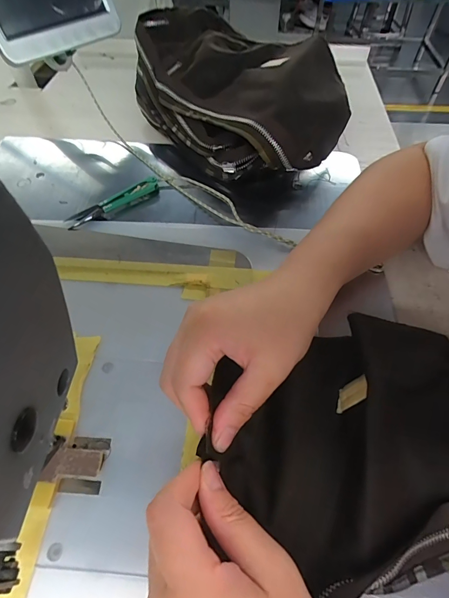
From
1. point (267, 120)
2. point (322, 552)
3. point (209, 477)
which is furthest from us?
point (267, 120)

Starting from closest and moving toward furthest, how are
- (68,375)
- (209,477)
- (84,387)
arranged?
1. (68,375)
2. (209,477)
3. (84,387)

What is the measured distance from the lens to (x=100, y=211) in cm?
35.9

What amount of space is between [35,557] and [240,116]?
0.387 m

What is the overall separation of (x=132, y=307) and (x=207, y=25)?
1.293 feet

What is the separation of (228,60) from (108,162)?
190mm

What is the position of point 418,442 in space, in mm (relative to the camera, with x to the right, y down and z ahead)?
(127, 94, 221)

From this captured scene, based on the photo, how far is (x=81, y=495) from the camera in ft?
0.726

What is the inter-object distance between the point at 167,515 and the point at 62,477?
0.378ft

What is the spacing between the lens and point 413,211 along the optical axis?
280 mm

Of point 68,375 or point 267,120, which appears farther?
point 267,120

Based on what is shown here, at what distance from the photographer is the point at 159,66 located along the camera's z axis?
1.312ft

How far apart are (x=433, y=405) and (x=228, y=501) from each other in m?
0.156

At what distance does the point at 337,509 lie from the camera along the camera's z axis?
0.695ft

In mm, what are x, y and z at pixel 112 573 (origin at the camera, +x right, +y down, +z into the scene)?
(-65, 160, 199)

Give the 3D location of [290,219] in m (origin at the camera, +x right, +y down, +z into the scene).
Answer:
(0.079, -0.095, 0.403)

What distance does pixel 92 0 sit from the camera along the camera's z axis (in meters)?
0.402

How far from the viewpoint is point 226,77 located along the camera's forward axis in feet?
1.308

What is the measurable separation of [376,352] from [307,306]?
7.0 cm

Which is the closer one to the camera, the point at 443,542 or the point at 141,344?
the point at 443,542

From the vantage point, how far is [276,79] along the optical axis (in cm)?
34.8

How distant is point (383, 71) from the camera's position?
6.184 feet

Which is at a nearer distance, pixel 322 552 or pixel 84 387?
pixel 322 552
